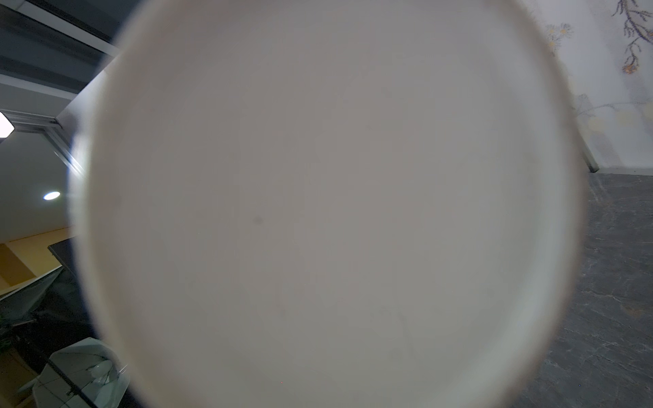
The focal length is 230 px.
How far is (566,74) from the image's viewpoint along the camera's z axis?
521 millimetres

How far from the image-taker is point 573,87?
0.524 meters

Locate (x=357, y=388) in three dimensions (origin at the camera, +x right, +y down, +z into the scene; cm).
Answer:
(0.6, 4.8, 6.2)

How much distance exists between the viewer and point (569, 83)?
527 mm

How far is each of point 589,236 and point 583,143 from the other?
0.906 ft

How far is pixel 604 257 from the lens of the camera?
394 millimetres

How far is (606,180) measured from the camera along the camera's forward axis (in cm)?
51.8

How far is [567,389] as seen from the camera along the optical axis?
0.301 meters

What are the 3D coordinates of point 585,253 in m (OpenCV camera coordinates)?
(0.458, 0.100, 0.421)

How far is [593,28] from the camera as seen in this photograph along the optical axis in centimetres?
43.5

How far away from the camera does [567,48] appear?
49.0cm

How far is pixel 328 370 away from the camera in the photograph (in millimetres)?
67

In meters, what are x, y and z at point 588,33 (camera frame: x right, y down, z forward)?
(0.491, -0.296, 0.445)

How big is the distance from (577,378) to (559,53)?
58.9 cm
